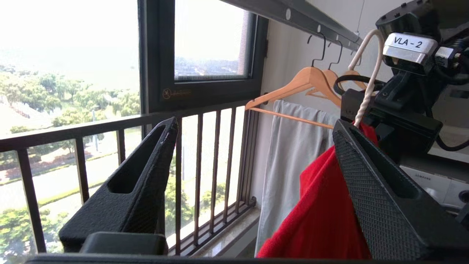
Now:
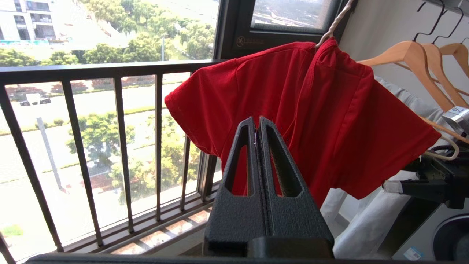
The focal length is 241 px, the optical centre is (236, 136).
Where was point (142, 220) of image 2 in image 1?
out of view
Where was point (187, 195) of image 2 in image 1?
out of view
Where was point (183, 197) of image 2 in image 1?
out of view
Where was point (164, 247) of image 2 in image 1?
out of view
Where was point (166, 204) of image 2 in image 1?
out of view
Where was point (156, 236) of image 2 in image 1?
out of view
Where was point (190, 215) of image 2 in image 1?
out of view
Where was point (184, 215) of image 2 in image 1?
out of view
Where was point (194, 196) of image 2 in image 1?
out of view
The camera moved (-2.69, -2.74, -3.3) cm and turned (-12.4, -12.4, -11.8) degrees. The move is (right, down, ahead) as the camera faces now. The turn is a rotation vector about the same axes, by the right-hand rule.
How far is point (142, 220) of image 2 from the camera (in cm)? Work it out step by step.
Same point in image 1: out of view, so can't triangulate
Depth by eye ≈ 119.7 cm
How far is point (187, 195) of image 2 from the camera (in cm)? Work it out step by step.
Same point in image 1: out of view, so can't triangulate
Depth by eye ≈ 136.5 cm
